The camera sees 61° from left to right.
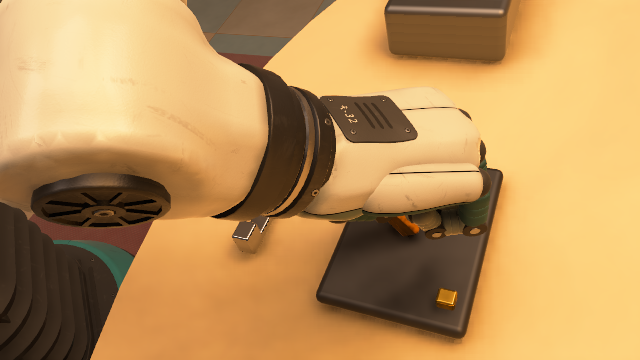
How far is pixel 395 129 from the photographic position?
25.5 cm

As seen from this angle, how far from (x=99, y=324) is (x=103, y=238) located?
20.81 inches

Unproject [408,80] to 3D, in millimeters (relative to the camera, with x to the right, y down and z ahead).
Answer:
(90, -101, 553)

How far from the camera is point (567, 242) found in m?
0.399

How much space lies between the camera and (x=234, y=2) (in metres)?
2.233

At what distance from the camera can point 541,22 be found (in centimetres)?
57.0

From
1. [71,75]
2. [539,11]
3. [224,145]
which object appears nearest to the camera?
[71,75]

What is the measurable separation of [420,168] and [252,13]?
202.8 centimetres

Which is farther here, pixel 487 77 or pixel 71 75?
pixel 487 77

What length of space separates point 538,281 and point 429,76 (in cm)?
24.7

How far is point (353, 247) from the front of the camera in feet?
1.366

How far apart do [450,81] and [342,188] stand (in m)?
0.343

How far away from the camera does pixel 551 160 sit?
450mm

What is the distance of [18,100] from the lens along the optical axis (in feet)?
0.515

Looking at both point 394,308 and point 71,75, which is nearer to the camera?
point 71,75

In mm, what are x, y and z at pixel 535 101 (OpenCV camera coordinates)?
(197, -72, 498)

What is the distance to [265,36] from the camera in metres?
2.020

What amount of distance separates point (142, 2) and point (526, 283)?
1.045 feet

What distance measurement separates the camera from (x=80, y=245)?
116.4 centimetres

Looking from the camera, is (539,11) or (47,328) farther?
(47,328)

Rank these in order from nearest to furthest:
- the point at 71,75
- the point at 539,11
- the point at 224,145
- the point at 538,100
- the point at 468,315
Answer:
the point at 71,75 < the point at 224,145 < the point at 468,315 < the point at 538,100 < the point at 539,11

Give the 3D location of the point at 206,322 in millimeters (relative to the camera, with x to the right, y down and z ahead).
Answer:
(-87, 109, 417)

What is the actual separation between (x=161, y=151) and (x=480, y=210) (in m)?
0.174
